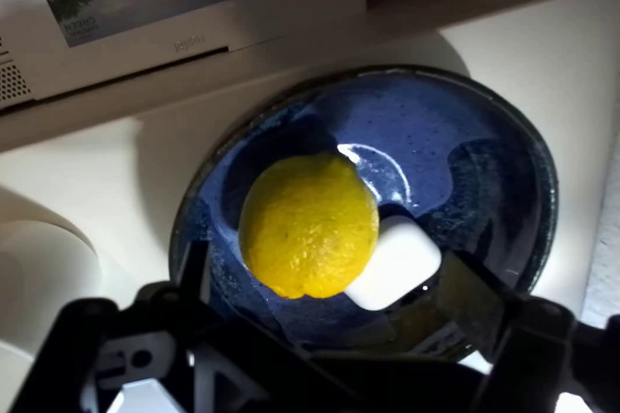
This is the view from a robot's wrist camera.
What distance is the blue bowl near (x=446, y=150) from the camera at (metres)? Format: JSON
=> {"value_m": 0.229}
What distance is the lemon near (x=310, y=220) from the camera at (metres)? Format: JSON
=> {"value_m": 0.196}
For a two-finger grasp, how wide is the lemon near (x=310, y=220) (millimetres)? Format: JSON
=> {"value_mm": 68}
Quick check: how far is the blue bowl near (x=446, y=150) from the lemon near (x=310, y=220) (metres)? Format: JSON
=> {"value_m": 0.092}
